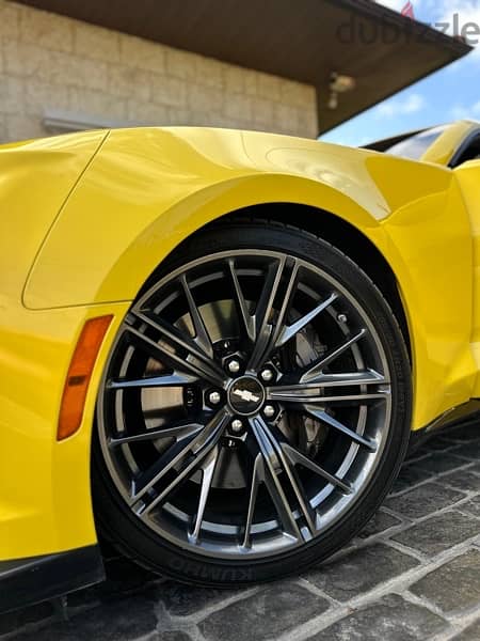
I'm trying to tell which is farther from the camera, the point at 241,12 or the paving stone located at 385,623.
The point at 241,12 is deeper.
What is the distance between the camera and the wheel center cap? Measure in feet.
4.6 ft or so.
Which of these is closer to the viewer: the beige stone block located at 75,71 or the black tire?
The black tire is in front.
